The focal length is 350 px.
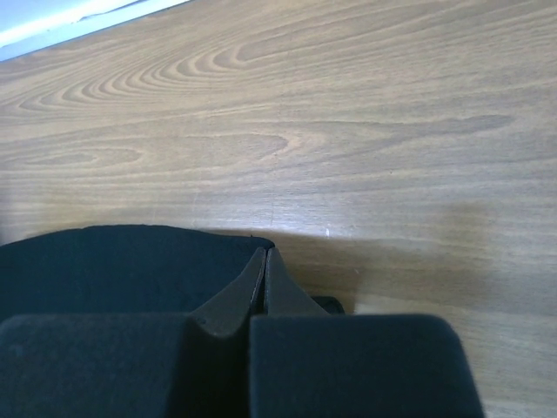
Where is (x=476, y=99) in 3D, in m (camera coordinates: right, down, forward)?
(0.112, -0.064, 0.195)

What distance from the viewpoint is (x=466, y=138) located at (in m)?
0.196

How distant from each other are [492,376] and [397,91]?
6.75 inches

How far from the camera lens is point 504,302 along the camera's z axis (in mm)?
180

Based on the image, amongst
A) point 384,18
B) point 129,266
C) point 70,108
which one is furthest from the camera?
point 70,108

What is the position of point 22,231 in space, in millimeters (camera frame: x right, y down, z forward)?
(-303, 23, 399)

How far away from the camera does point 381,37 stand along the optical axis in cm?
22.4

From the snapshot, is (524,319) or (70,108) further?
(70,108)

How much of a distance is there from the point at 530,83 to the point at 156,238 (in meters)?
0.285

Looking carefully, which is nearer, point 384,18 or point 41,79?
point 384,18

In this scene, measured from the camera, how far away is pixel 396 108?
0.215 meters

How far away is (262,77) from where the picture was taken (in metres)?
0.264

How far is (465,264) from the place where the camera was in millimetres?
190

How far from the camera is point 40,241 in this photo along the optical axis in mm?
379

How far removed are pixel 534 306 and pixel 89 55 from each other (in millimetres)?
450

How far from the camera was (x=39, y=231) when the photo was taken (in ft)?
1.253

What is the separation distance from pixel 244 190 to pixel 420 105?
0.436 ft
